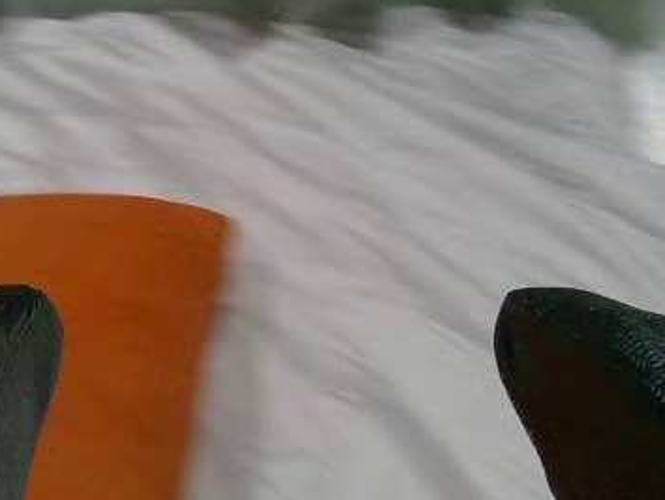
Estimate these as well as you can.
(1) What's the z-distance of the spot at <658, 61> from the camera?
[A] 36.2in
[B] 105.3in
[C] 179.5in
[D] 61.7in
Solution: [A] 36.2in
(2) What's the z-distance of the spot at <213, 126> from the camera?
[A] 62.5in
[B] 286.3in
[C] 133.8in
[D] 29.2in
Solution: [D] 29.2in
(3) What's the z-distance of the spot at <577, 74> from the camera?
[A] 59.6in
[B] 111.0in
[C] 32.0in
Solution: [C] 32.0in
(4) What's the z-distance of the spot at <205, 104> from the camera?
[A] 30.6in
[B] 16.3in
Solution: [A] 30.6in
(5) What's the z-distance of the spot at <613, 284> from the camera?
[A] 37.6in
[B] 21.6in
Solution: [B] 21.6in
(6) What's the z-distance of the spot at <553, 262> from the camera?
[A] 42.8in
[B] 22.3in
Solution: [B] 22.3in
